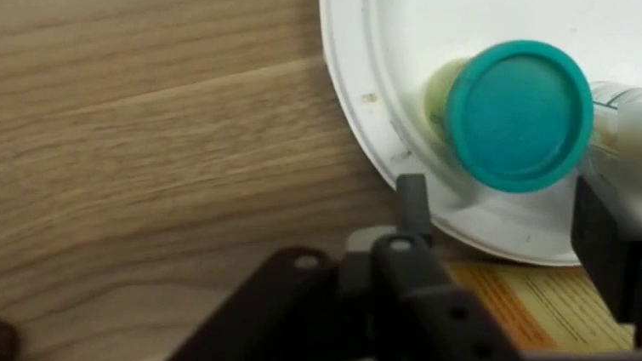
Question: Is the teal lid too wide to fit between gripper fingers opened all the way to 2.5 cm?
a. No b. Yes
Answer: b

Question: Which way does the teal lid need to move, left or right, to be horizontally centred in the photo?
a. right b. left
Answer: b

